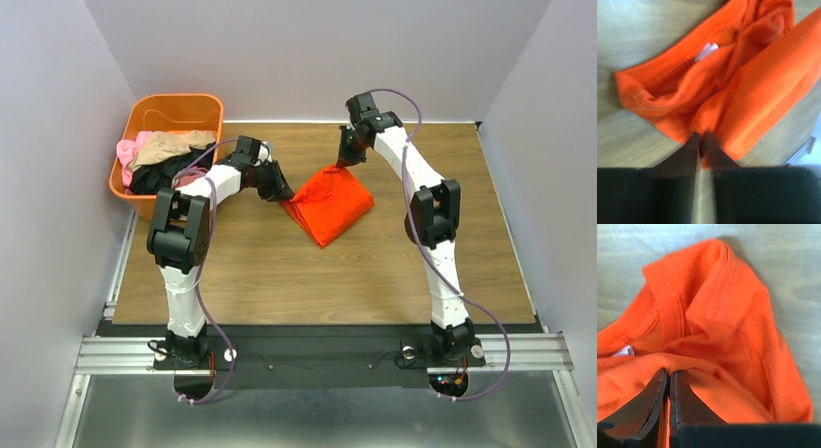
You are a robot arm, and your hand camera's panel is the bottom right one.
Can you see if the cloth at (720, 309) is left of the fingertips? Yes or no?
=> no
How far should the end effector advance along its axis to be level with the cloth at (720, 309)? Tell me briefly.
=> Along the tool axis, the cloth at (720, 309) sits beyond the tool tip by 6.1 cm.
